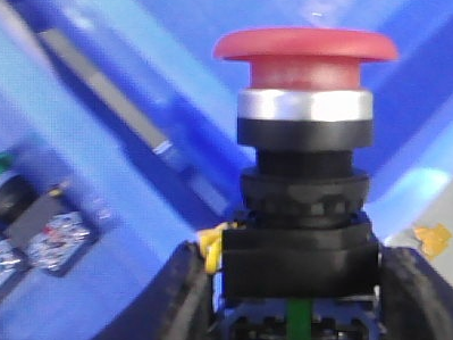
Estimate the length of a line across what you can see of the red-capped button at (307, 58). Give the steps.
Real span ≈ 3.2 cm
Edges: (214, 55), (369, 61)
Apparent span = √((369 - 214)² + (61 - 55)²) = 155 px
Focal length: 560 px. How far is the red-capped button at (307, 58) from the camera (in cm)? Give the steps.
Distance from the camera = focal length × real span / apparent span = 560 × 3.2 / 155 = 11.6 cm
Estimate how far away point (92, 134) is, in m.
0.216
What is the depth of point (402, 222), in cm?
23.2
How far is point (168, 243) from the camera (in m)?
0.211
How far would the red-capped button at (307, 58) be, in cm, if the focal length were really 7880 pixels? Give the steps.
Distance from the camera = focal length × real span / apparent span = 7880 × 3.2 / 155 = 162.7 cm
